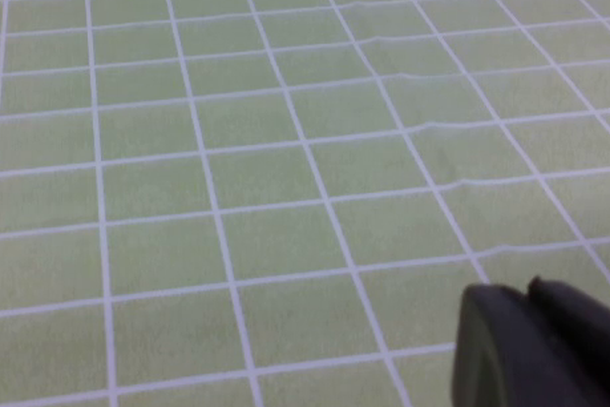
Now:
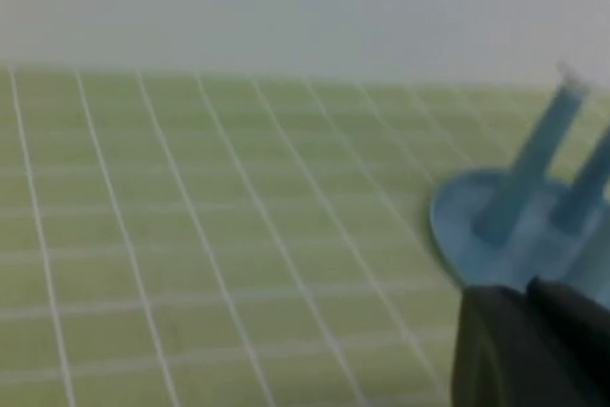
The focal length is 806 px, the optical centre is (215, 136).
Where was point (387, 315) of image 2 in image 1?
out of view
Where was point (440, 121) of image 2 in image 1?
out of view
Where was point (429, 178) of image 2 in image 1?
out of view
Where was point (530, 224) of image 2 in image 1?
out of view
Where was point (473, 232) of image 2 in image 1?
out of view
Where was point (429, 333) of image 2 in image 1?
out of view
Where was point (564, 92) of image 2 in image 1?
out of view
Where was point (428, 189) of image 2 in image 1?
out of view
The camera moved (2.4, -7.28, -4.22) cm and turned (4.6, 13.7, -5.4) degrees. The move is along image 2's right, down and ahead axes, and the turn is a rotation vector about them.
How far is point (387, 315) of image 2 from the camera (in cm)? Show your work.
Same point in image 1: out of view, so can't triangulate
Estimated depth: about 44.2 cm
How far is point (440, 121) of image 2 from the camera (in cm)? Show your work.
Same point in image 1: out of view, so can't triangulate
Estimated depth: about 63.6 cm
